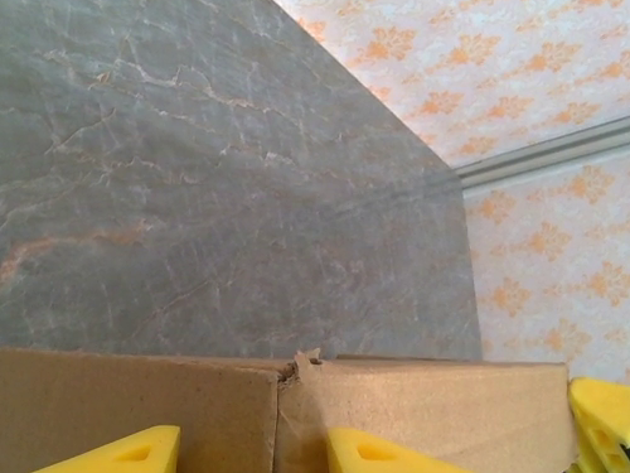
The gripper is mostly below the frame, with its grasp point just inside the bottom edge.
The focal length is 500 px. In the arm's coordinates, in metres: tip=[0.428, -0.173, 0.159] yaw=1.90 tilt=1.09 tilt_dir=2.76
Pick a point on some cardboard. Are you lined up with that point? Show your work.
Cardboard: at (13, 413)
Where the gripper would land, going straight down: (252, 453)
Offset right in the picture ≈ -0.008 m
Offset up in the picture ≈ 0.008 m
Picture right, in the arm's axes = (cos(yaw), sin(yaw)) = (cos(1.90), sin(1.90)) = (-0.323, 0.946)
Picture up, in the arm's axes = (-sin(yaw), cos(yaw)) = (-0.946, -0.323)
Move = offset right × picture right + offset up × picture up = -0.008 × (-0.323, 0.946) + 0.008 × (-0.946, -0.323) = (-0.005, -0.010) m
New position = tip + move = (0.428, -0.173) + (-0.005, -0.010) = (0.423, -0.183) m
Length of the move = √((-0.005)² + (-0.010)²) = 0.011 m
Lined up (within 0.02 m)? 0.011 < 0.02, so yes
